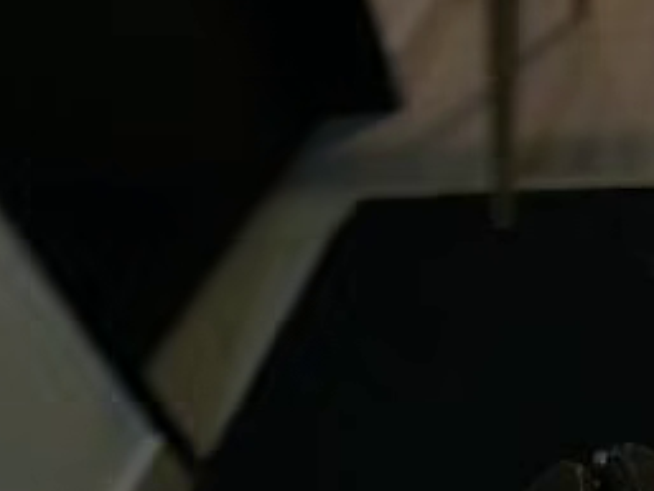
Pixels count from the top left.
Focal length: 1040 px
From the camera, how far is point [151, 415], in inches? 46.4 in
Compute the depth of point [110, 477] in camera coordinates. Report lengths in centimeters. 113.5 cm
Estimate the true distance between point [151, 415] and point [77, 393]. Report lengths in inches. 4.5 in
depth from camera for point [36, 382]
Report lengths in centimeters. 103.5 cm
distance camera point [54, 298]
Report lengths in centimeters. 106.5 cm
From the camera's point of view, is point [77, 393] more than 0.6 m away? yes
